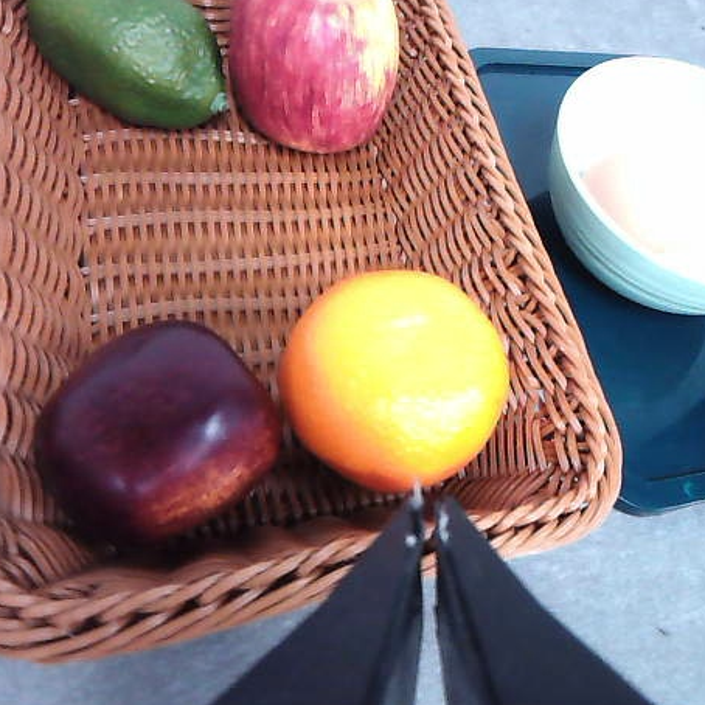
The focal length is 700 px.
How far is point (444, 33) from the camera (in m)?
0.312
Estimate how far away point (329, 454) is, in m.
0.224
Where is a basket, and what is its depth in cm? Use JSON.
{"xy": [86, 227], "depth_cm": 27.8}
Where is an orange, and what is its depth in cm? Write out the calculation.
Position in the image: (393, 371)
Edge pixels: (304, 312), (485, 441)
Apparent size = √((485 − 304)² + (441 − 312)²) = 222 px
Real size ≈ 7.3 cm
Depth = focal length × real size / apparent size = 700 × 7.3 / 222 = 23.0 cm
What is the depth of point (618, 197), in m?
0.375
